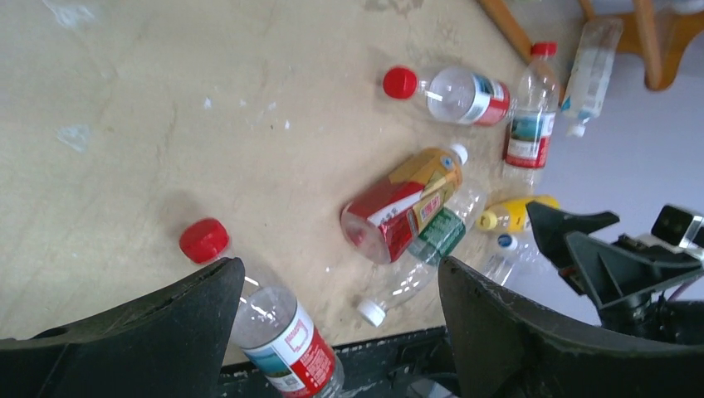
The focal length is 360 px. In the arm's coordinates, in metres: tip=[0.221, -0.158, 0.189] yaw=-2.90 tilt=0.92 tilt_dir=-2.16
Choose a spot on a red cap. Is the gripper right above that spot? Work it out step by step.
Red cap: at (203, 240)
Spot straight below the gripper: (183, 186)
Gap right in the image ≈ -0.005 m (measured parallel to the ground, though from here the point appears right of the landing spot)
Gap up in the image ≈ -0.031 m
Image right, in the arm's axes = (cos(yaw), sin(yaw)) = (cos(-2.90), sin(-2.90)) = (-0.971, -0.239)
Image up, in the arm's axes = (-sin(yaw), cos(yaw)) = (0.239, -0.971)
Move = gap right × image right + gap up × image up = -0.005 × (-0.971, -0.239) + (-0.031) × (0.239, -0.971) = (-0.003, 0.031) m
Goal = tip + move = (0.221, -0.158) + (-0.003, 0.031) = (0.218, -0.127) m
Length of the move = √((-0.003)² + 0.031²) = 0.031 m
Lined up (within 0.02 m)? 0.031 ≥ 0.02, so no
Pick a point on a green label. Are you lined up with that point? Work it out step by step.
Green label: at (433, 245)
Spot straight below the gripper: (183, 186)
Gap right in the image ≈ 0.254 m
Gap up in the image ≈ -0.102 m
Image right, in the arm's axes = (cos(yaw), sin(yaw)) = (cos(-2.90), sin(-2.90)) = (-0.971, -0.239)
Image up, in the arm's axes = (-sin(yaw), cos(yaw)) = (0.239, -0.971)
Move = gap right × image right + gap up × image up = 0.254 × (-0.971, -0.239) + (-0.102) × (0.239, -0.971) = (-0.271, 0.038) m
Goal = tip + move = (0.221, -0.158) + (-0.271, 0.038) = (-0.050, -0.120) m
Length of the move = √((-0.271)² + 0.038²) = 0.274 m
Lined up (within 0.02 m)? 0.274 ≥ 0.02, so no
